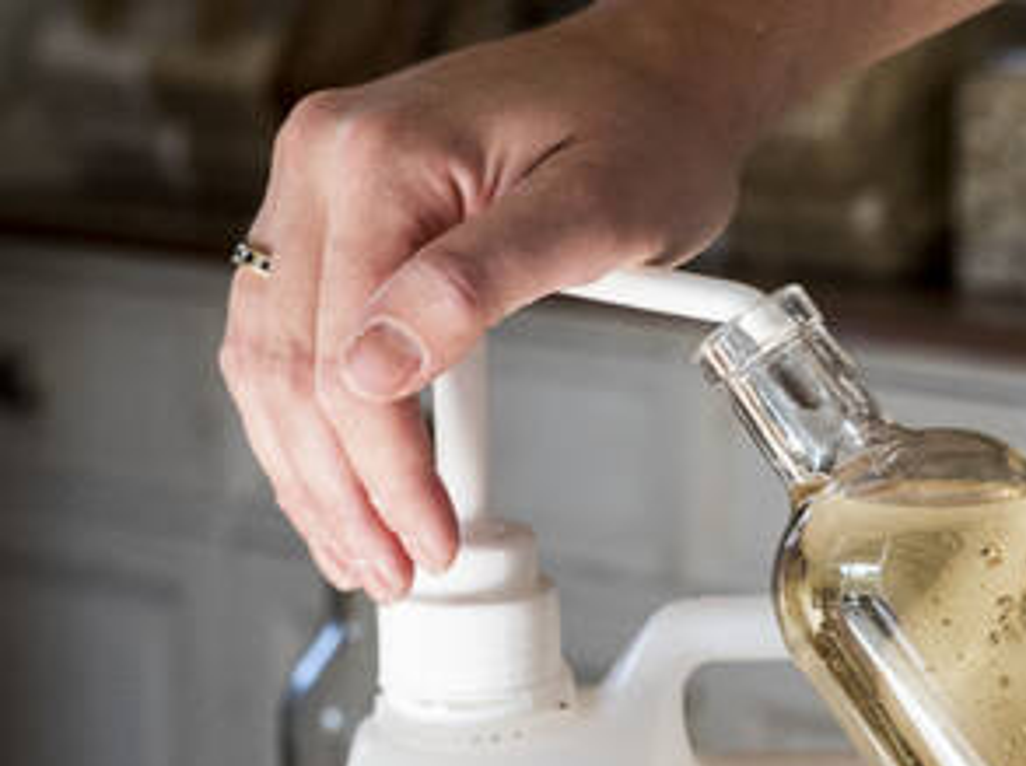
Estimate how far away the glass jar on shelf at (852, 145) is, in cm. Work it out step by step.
Endpoints: (905, 51), (904, 282)
True span ≈ 13.9 cm
Apparent span = sqrt((905 - 904)^2 + (282 - 51)^2) = 231 px
Focal length ≈ 3810 px
Depth = focal length * true span / apparent span = 3810 * 13.9 / 231 = 229.3 cm
